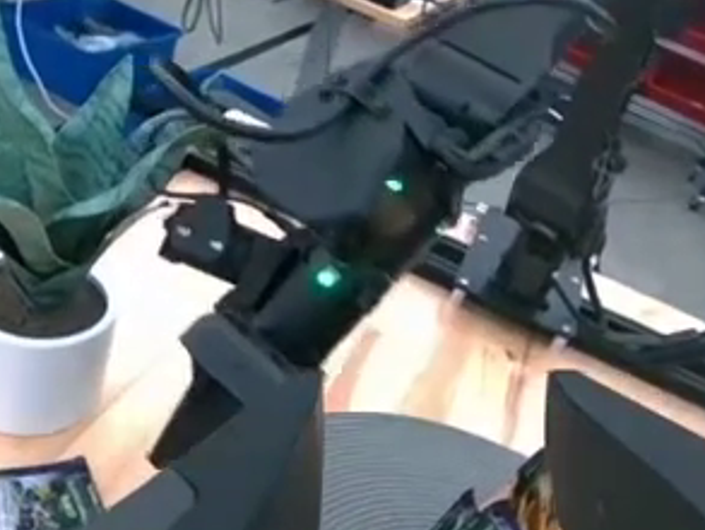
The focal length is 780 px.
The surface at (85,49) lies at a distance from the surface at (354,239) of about 260.0 cm.
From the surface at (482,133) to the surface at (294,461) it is 29.0 cm.
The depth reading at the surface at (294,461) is 8.2 cm.
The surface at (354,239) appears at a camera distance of 34.7 cm.
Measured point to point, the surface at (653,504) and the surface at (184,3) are 398.6 cm apart.
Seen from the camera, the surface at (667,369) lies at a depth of 74.8 cm.
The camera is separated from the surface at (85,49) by 267.3 cm.
